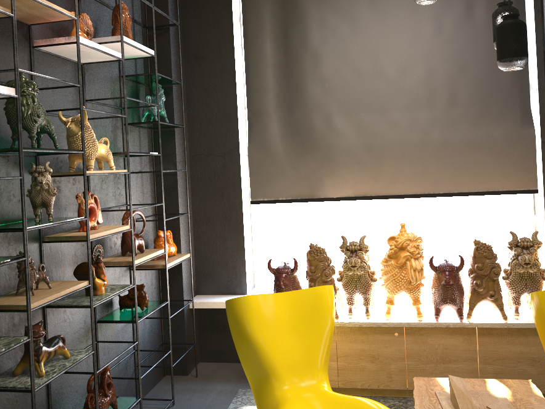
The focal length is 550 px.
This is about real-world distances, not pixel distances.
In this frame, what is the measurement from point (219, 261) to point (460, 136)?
7.05 feet

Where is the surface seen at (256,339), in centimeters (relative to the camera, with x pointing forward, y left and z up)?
(303, 9, -73)

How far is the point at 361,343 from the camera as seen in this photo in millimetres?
3764

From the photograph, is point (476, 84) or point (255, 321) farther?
point (476, 84)

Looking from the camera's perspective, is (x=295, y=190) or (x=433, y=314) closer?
(x=433, y=314)

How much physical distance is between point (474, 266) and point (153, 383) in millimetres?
2452

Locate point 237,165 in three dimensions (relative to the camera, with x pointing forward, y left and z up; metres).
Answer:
(4.46, 0.28, 0.32)

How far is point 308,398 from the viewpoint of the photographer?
2940mm

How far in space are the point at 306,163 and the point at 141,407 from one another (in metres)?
2.12

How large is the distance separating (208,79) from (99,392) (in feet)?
8.27

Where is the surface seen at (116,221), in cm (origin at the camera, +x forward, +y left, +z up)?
(364, 104, -11)

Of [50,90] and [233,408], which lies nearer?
[50,90]

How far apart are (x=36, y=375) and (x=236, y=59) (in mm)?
2883

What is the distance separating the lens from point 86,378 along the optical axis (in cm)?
324

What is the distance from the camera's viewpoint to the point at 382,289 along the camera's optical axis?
4.48m

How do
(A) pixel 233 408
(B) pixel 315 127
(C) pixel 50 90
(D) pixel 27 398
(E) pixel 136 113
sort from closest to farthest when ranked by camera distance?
(D) pixel 27 398 < (C) pixel 50 90 < (A) pixel 233 408 < (E) pixel 136 113 < (B) pixel 315 127

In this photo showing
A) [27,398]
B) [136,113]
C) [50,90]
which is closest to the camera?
[27,398]

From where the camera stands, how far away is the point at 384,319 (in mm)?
3743

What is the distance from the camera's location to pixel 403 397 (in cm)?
376

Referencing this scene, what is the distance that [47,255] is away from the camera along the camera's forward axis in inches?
113

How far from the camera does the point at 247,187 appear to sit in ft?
15.3

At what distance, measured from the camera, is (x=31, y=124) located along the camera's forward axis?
2.42 metres

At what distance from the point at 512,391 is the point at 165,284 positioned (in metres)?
2.53
